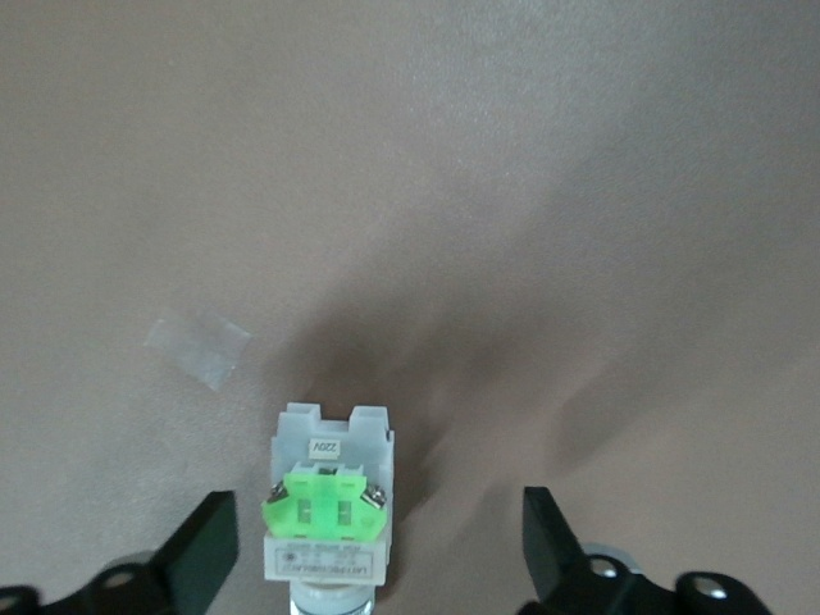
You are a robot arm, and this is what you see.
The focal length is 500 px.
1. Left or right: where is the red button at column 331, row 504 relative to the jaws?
left
